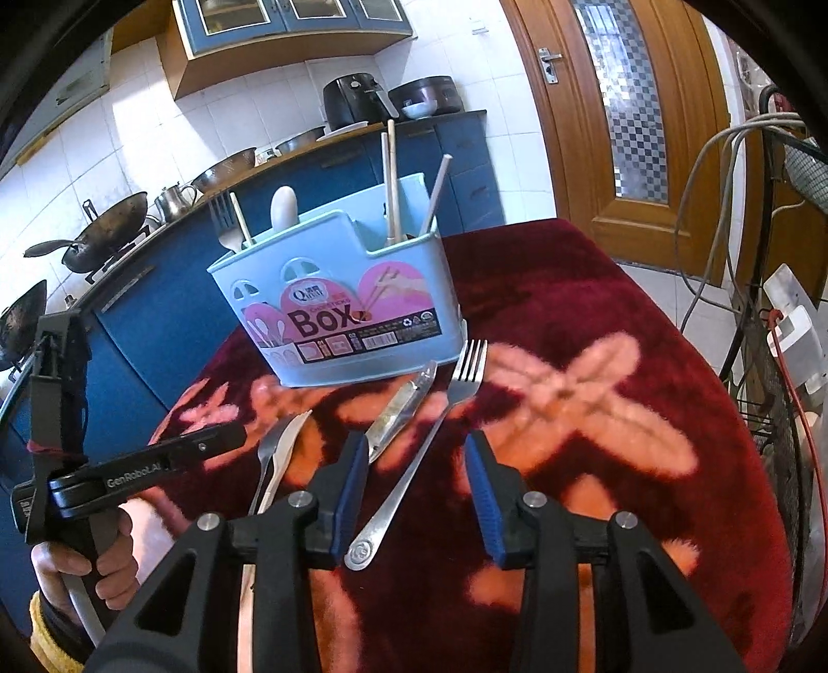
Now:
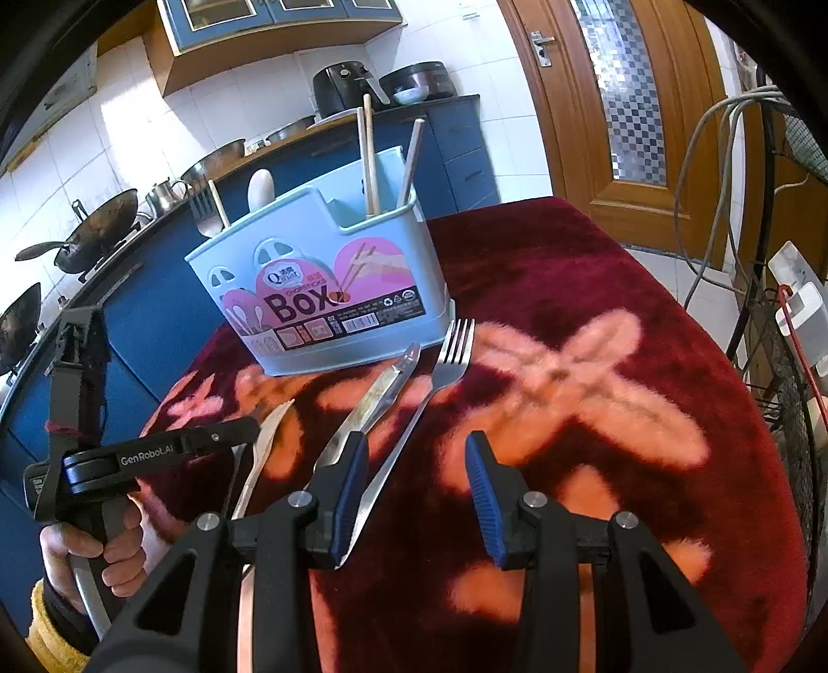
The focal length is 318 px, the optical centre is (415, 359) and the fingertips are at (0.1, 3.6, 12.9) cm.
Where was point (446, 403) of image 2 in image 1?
[461, 417]
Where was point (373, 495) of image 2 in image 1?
[395, 500]
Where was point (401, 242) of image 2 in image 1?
[422, 267]
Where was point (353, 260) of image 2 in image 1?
[377, 282]
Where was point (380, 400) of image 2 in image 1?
[399, 414]
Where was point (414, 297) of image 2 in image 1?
[432, 319]
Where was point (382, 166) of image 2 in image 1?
[404, 192]
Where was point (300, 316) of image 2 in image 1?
[322, 331]
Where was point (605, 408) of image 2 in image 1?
[605, 423]
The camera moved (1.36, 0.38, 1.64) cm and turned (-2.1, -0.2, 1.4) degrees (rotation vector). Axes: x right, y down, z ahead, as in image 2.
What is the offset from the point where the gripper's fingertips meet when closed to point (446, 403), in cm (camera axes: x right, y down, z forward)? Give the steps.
Match in image 1: (461, 417)
Lens distortion: too large to triangulate
Depth by eye ~ 19.0 cm
Right of the camera = (x - centre x) * depth / focal length = (446 - 415) * 19.0 / 318 = 1.9 cm
Down from the camera = (y - centre y) * depth / focal length = (403 - 359) * 19.0 / 318 = 2.6 cm
From the fingertips = (right, down, depth) - fingertips = (1.9, 2.6, 19.0) - (0.1, 3.6, 12.9) = (1.8, -1.0, 6.1) cm
If I closed now, would that point be between the fingertips? no
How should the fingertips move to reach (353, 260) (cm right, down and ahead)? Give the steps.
Match in image 1: (377, 282)
Lens distortion: too large to triangulate
Depth by eye ~ 19.8 cm
Right of the camera ~ -4.0 cm
Down from the camera ~ -6.4 cm
From the fingertips = (right, down, depth) - fingertips = (-4.0, -6.4, 19.8) - (0.1, 3.6, 12.9) = (-4.1, -10.0, 6.9) cm
If I closed now, would that point be between the fingertips? no
